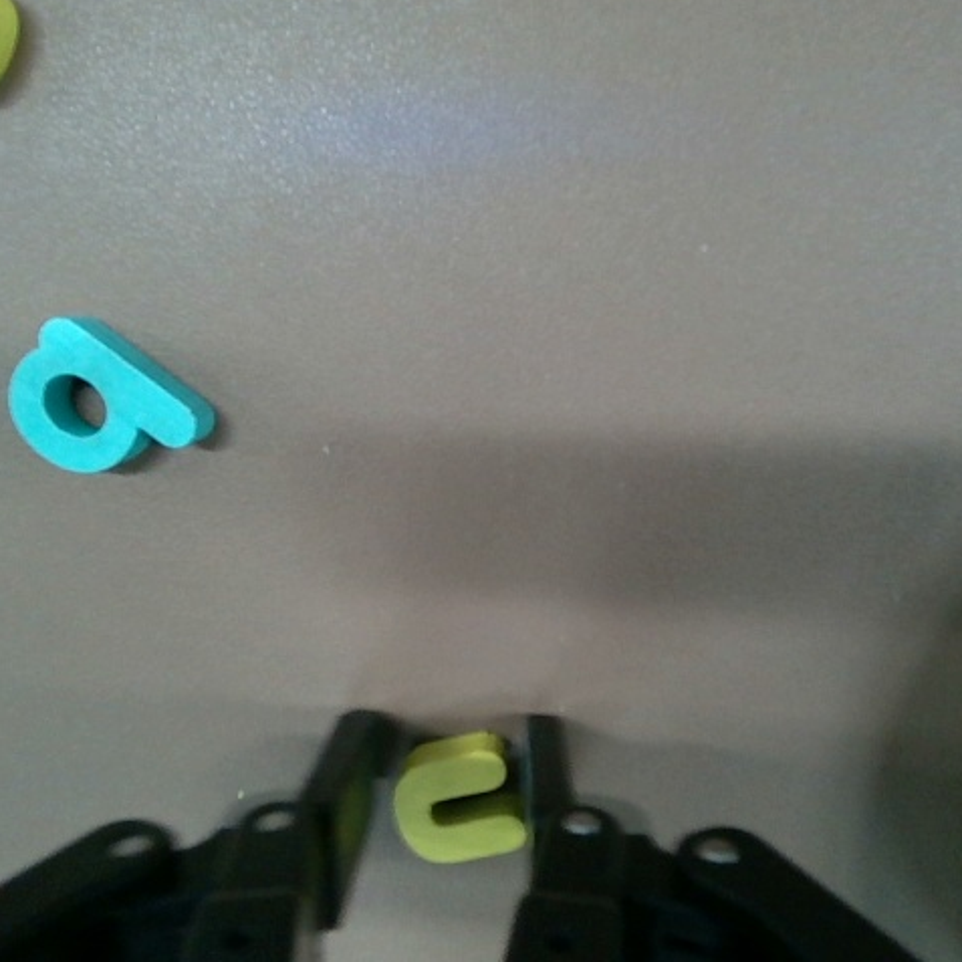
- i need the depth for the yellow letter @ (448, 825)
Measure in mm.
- 153 mm
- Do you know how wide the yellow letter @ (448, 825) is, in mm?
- 20 mm
